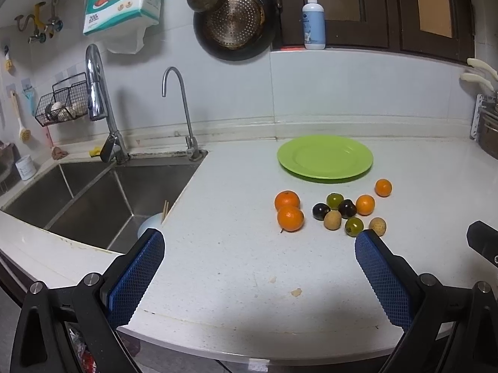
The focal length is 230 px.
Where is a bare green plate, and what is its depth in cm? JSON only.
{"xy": [325, 158], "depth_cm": 52.2}
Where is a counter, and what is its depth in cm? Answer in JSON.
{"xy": [225, 267], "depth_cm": 28.2}
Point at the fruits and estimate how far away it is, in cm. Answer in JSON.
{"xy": [334, 215], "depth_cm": 32.2}
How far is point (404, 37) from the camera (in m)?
0.543
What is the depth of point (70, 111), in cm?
59.3
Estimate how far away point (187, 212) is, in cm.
39.4
